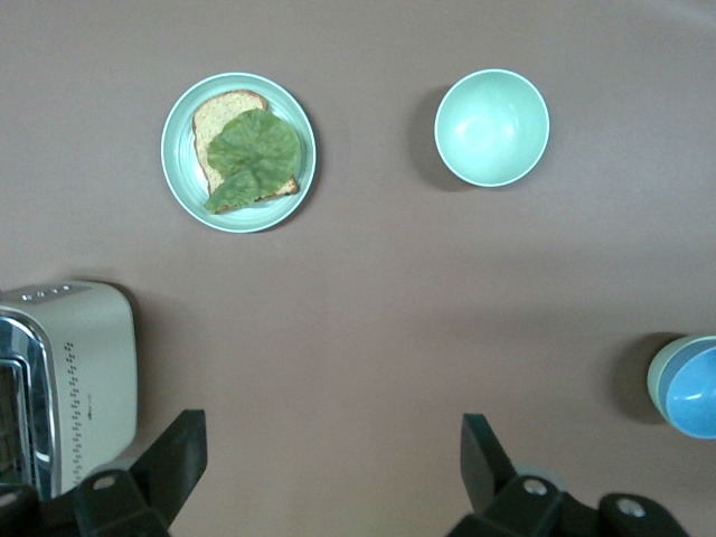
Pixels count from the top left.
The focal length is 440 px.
[INFO] deeper object, the paler mint bowl vs the toaster: paler mint bowl
[INFO] the paler mint bowl span across (inches): 5.4
